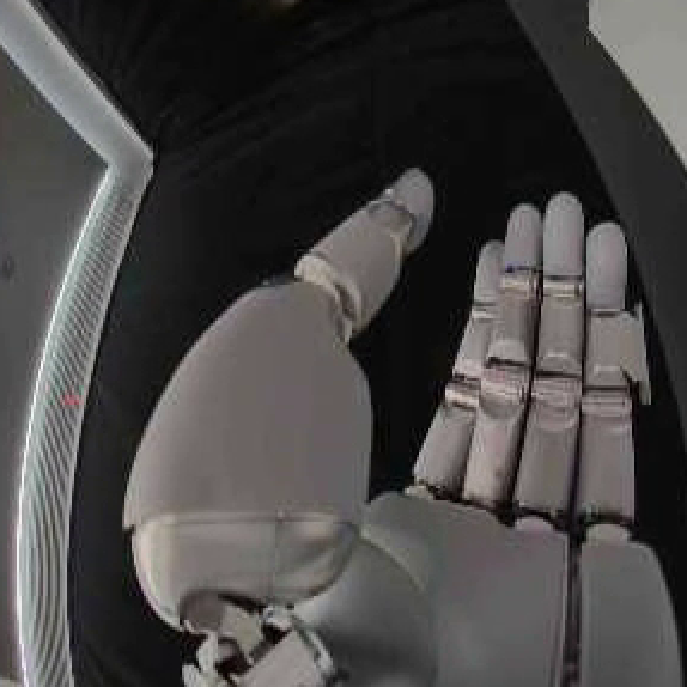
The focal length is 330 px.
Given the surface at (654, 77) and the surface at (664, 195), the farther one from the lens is the surface at (664, 195).
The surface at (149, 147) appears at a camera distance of 143.4 cm.
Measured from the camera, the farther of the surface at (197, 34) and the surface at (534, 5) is the surface at (197, 34).
